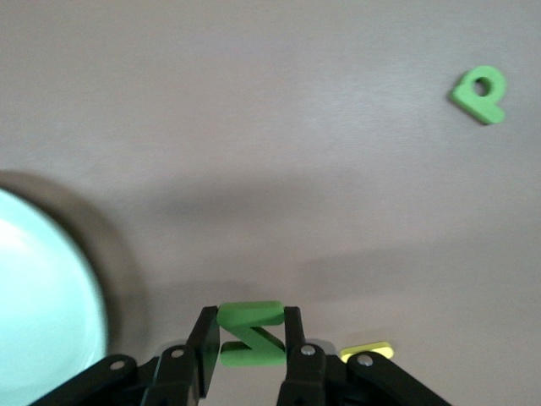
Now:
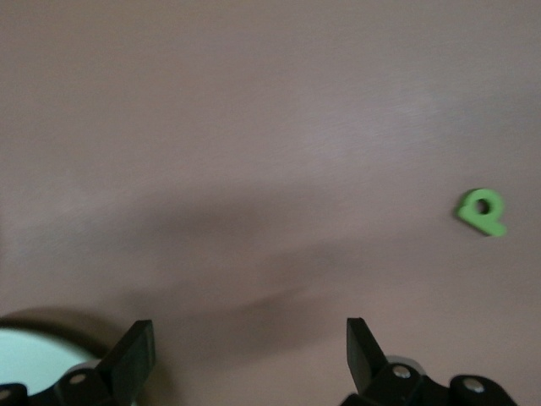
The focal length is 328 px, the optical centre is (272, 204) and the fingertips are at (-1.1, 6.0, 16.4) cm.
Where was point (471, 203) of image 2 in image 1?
[469, 82]
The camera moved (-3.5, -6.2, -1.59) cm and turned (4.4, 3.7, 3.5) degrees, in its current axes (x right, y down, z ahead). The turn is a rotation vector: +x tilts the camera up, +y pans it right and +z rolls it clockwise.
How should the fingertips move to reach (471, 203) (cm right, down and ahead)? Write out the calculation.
In image 1: (469, 82)
Lens distortion: small
Without the rotation = (469, 82) rotated by (-4.4, -3.7, -3.5) degrees = (430, 103)
Shift in y = 103 - 203 = -100 px
Pixels from centre = 103 - 204 = -101 px
Depth = (focal length * move down - pixels from centre * move ahead) / shift = (328 * (-6.2) - (-101) * (-1.59)) / (-100) = (-2033.6 - 160.59) / (-100) = -2194.19 / (-100) = 21.9 cm
Right of the camera = (x - centre x) * depth / focal length = (471 - 272) * 21.9 / 328 = 13.3 cm
Down from the camera = (y - centre y) * depth / focal length = (203 - 204) * 21.9 / 328 = -0.1 cm
From the fingertips = (right, down, depth) - fingertips = (13.3, -0.1, 21.9) - (-1.1, 6.0, 16.4) = (14.4, -6.1, 5.5) cm
If I closed now, would that point be between the fingertips? no
